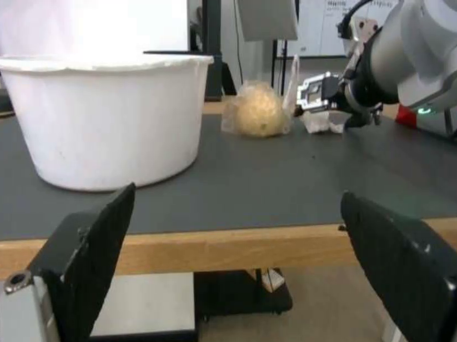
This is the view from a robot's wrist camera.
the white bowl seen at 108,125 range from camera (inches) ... 8.8
